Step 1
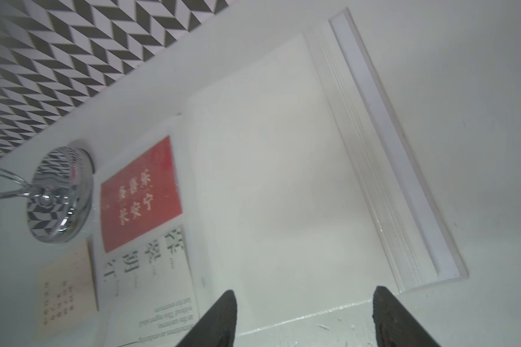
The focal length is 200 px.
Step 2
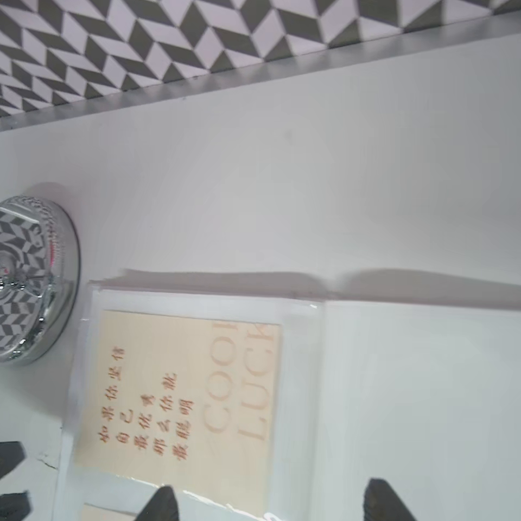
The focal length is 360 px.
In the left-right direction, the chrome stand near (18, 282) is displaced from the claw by 19.6 cm left.
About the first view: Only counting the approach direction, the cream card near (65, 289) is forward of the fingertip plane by 13.8 cm.
